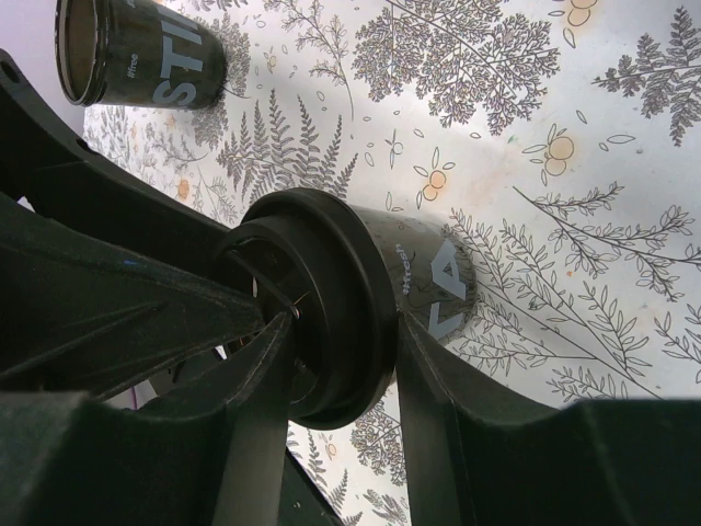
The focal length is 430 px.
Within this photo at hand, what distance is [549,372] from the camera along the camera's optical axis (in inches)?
7.62

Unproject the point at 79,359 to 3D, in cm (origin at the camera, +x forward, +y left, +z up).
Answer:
(14.4, 9.2, -3.1)

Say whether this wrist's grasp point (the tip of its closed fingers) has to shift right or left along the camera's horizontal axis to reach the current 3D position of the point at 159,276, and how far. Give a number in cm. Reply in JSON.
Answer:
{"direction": "left", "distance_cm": 6.0}

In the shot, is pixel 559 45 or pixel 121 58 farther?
pixel 121 58

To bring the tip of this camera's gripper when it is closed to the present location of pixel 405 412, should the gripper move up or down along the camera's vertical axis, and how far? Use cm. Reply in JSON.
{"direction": "down", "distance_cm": 1.9}

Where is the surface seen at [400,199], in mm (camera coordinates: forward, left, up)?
(241, -28, 38)

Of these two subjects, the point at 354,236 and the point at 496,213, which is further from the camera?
the point at 496,213

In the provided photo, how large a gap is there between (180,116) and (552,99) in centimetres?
33.5

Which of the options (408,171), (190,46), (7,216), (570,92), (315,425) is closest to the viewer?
(7,216)

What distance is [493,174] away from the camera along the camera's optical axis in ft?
0.668

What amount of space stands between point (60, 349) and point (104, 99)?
0.759ft

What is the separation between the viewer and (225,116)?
350mm

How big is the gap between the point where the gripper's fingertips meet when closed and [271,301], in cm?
2.9

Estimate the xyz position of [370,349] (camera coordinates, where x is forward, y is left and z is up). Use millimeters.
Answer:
(136, -6, -26)

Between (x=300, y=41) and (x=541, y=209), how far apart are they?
19.5 cm

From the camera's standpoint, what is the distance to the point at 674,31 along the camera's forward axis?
154mm

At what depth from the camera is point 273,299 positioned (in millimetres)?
155

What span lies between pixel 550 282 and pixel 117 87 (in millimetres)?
295

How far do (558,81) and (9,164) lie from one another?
0.707ft

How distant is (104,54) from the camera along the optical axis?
0.269 metres

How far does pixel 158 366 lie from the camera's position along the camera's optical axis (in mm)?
150

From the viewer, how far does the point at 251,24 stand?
0.318 meters

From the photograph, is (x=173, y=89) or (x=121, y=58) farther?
(x=173, y=89)

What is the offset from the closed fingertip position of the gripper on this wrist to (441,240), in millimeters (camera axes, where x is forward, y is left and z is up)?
(54, -44, 32)

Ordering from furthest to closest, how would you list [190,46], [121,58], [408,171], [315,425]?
1. [190,46]
2. [121,58]
3. [408,171]
4. [315,425]

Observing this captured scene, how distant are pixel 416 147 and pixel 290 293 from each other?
0.126m

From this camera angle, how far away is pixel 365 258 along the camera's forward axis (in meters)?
0.133
